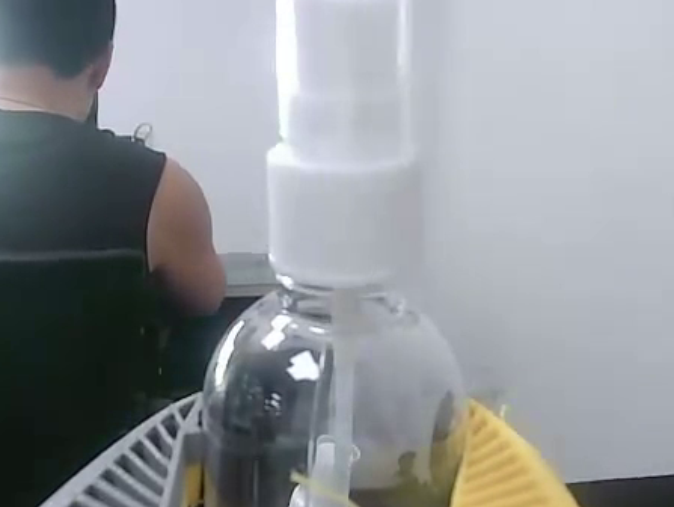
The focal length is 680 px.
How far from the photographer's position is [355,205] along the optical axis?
101 mm

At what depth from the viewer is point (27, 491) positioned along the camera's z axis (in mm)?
657

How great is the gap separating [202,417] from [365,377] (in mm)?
32

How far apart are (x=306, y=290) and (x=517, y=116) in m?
1.196

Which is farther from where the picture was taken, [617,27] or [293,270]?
[617,27]

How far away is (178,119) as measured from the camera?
2.053 m

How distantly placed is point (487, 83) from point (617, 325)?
49.5 centimetres

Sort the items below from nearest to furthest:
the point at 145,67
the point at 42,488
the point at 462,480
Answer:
the point at 462,480 < the point at 42,488 < the point at 145,67

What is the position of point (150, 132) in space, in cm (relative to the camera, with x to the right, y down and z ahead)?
(-55.6, -36.1, 203.5)

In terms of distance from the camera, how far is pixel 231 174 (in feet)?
6.854

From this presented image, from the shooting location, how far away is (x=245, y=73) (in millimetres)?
2049

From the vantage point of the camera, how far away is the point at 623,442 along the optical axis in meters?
1.095

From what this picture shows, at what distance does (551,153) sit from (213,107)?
1.172 meters

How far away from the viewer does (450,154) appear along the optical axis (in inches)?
54.71

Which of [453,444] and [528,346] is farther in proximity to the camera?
[528,346]

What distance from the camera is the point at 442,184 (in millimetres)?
1412

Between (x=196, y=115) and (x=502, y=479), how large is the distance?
2052 mm

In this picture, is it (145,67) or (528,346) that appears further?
(145,67)

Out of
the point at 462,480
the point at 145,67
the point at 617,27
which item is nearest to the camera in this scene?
the point at 462,480

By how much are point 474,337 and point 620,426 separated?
1.127 ft

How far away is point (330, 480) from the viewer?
104mm

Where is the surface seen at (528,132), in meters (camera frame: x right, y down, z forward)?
(0.331, -0.209, 1.215)

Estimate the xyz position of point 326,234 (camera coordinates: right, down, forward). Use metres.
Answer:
(-0.002, -0.003, 0.103)
